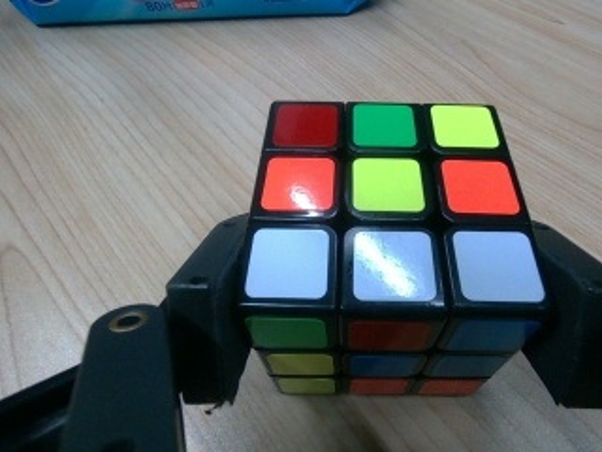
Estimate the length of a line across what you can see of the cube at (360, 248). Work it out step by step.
Physical size ≈ 5.0 cm
Opposite edges: (246, 247), (533, 250)
Size in the image = sqrt((533 - 246)^2 + (250 - 247)^2) = 287 px
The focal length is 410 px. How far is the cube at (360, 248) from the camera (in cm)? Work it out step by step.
Depth = focal length * physical size / size in the image = 410 * 5.0 / 287 = 7.1 cm
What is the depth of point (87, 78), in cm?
20.0
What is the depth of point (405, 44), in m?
0.217
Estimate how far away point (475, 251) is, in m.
0.069
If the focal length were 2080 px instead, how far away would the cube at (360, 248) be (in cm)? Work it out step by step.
Depth = focal length * physical size / size in the image = 2080 * 5.0 / 287 = 36.2 cm
